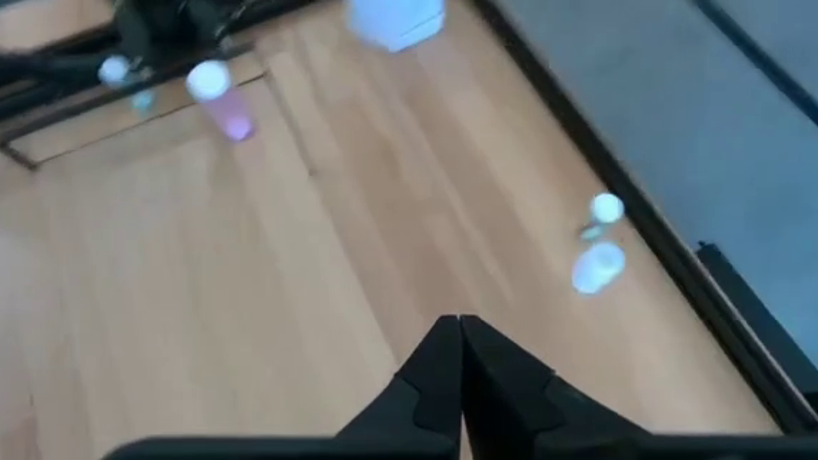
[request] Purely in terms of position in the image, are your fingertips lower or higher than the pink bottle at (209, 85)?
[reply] The fingertips are lower in the image.
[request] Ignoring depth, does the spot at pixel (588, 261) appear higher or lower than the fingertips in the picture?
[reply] In the picture, the spot at pixel (588, 261) appears higher than the fingertips.
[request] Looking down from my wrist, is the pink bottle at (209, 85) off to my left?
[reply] Yes
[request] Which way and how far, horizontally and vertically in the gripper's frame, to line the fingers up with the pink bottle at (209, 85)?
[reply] Shift 147 mm left and 54 mm up.
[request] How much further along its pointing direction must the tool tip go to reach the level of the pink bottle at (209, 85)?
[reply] Roughly 237 mm ahead of the tips.
